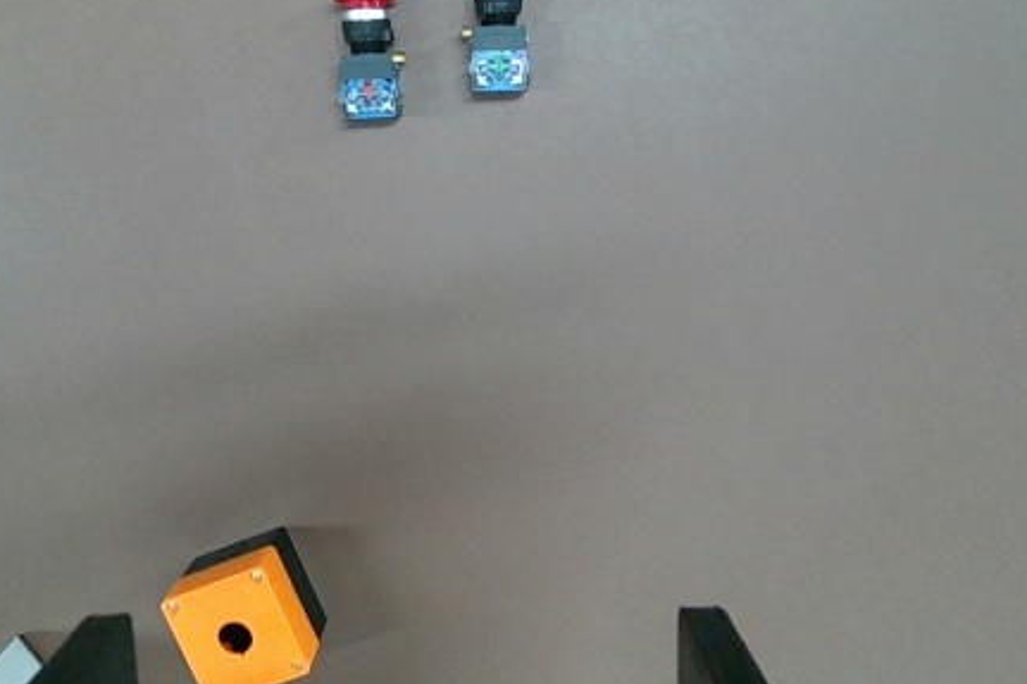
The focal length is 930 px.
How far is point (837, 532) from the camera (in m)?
0.612
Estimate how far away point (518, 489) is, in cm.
61.7
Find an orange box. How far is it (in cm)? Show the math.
Position in the image: (244, 618)
Edges: (181, 649), (305, 601)
Size in pixels = √((305 − 181)² + (649 − 601)²) = 133 px
Real size ≈ 8.2 cm
Depth = focal length × real size / size in pixels = 930 × 8.2 / 133 = 57.3 cm
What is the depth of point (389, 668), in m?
0.643
